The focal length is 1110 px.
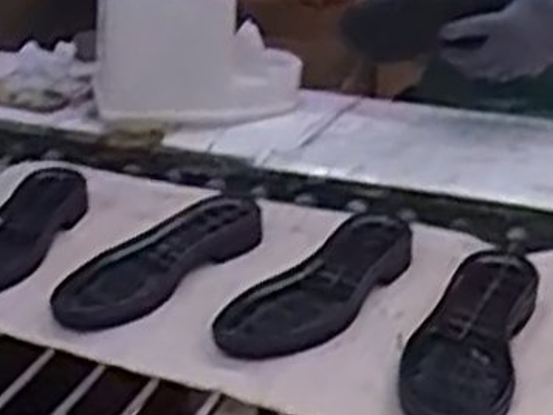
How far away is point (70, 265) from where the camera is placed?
1.147 metres

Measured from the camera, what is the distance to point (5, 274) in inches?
43.58

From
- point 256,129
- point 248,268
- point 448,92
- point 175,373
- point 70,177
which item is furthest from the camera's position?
point 448,92

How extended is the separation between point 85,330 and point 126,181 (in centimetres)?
28.1

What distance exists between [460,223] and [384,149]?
16.5cm

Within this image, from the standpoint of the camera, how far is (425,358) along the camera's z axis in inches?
37.27

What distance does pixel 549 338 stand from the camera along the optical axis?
97.2 cm

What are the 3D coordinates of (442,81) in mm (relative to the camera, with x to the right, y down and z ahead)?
(236, -180, 1592)

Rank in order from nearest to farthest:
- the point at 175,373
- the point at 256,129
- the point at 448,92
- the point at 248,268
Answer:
the point at 175,373, the point at 248,268, the point at 256,129, the point at 448,92

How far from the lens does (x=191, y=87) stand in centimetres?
146.9

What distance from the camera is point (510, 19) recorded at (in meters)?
1.270

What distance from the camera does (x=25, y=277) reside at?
1.106 meters

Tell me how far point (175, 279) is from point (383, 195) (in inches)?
11.61

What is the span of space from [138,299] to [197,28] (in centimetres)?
47.5

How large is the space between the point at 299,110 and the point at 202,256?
405mm

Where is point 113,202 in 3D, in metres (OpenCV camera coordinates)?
(-0.181, -0.006, 1.230)

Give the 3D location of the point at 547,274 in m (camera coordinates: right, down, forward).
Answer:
(0.260, 0.065, 1.075)

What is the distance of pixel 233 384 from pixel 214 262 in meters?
0.206

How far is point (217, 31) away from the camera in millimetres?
1428

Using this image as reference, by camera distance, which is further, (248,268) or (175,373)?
(248,268)

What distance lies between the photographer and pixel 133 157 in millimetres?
1394

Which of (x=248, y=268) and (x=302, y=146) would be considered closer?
(x=248, y=268)

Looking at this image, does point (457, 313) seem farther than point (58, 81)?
No
